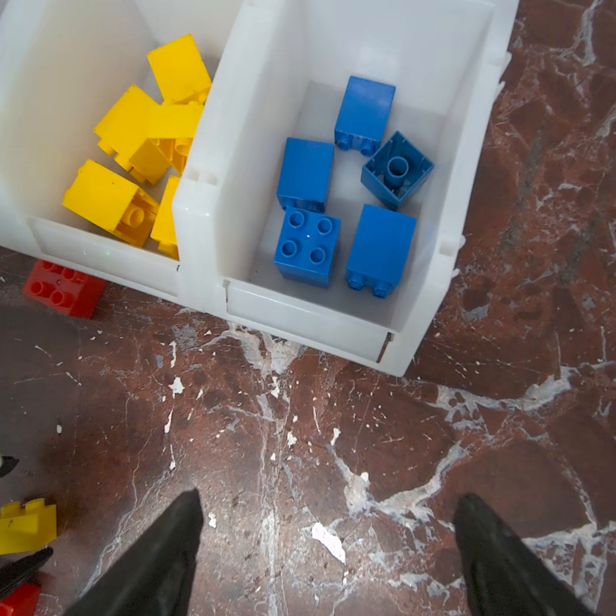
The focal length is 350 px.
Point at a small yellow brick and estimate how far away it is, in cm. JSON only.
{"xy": [180, 71], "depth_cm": 22.0}
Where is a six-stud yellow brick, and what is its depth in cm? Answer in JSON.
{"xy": [105, 197], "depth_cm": 21.2}
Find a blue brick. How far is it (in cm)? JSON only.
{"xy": [385, 229], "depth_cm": 20.1}
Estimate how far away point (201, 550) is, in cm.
21.6
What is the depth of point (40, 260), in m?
0.230
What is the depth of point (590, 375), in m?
0.217
